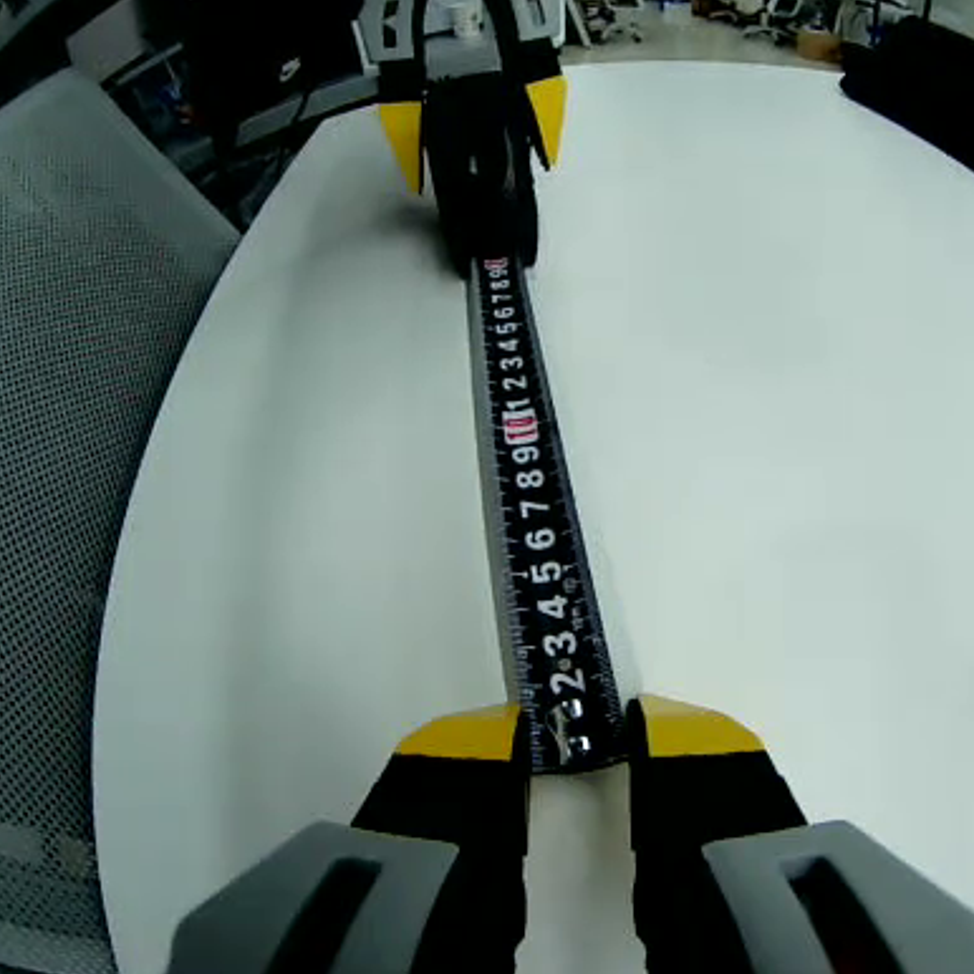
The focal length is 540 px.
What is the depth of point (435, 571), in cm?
15.3
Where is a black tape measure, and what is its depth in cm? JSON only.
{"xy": [561, 672], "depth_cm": 12.4}
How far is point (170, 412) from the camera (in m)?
0.206
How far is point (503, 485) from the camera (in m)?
0.156
